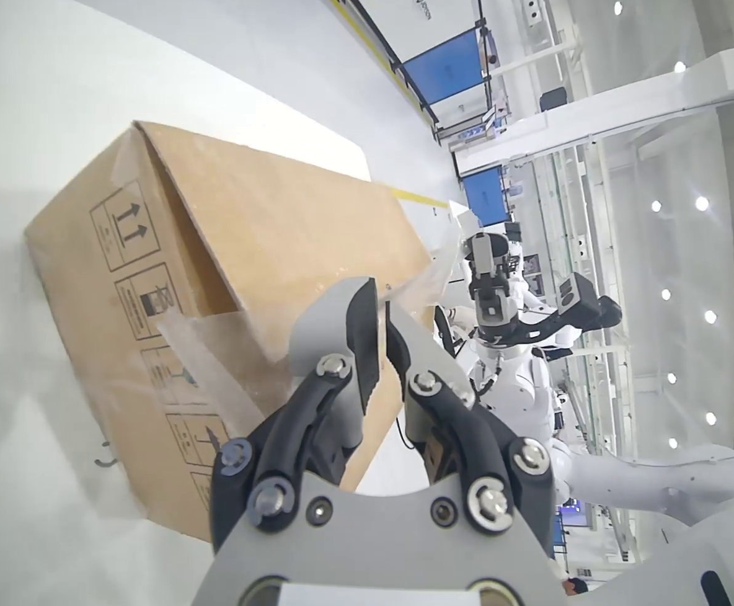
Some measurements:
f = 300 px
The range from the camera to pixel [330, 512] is 0.06 m.
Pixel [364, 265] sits 0.23 m from the camera.
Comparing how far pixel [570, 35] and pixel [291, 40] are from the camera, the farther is pixel [570, 35].
